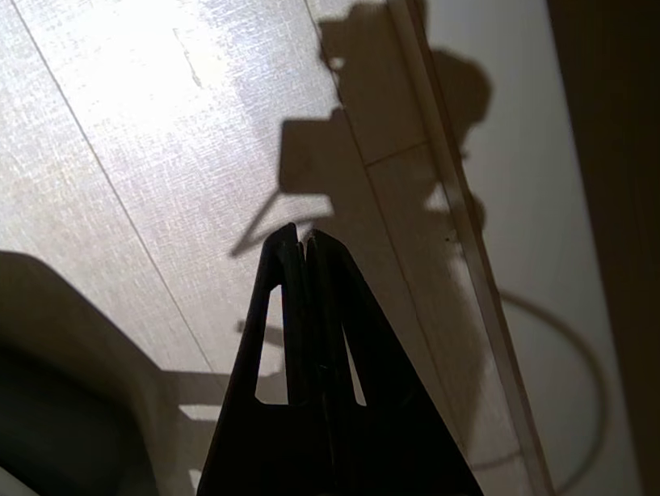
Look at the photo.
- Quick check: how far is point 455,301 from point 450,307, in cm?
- 0.8 cm
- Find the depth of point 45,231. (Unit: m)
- 0.429 m
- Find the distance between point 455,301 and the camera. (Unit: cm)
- 50.0 cm
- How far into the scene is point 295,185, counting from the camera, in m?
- 0.444 m
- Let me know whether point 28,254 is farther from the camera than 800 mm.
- nope
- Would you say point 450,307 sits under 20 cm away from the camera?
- nope
